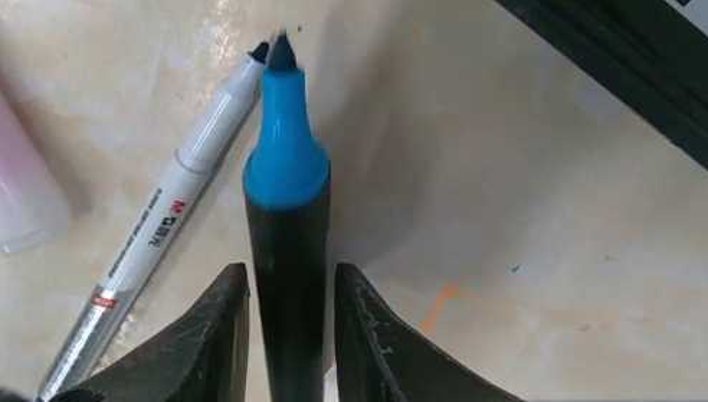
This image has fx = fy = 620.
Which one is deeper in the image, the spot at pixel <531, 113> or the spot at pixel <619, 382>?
the spot at pixel <619, 382>
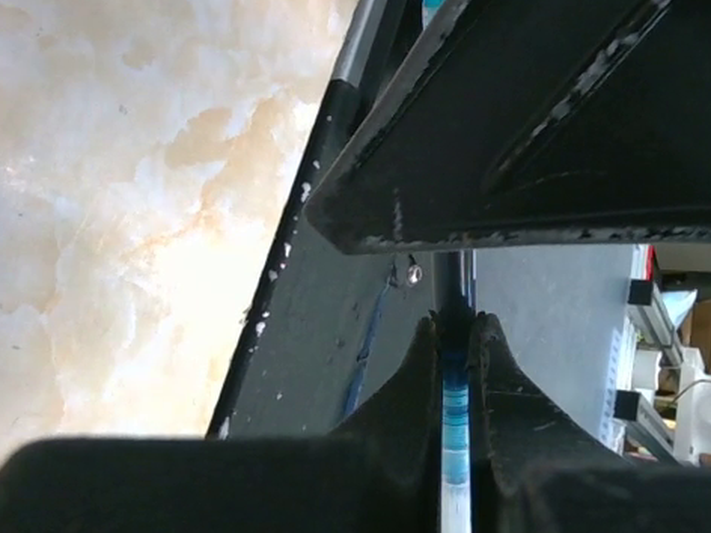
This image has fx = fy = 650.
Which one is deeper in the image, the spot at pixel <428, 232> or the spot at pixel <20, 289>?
the spot at pixel <20, 289>
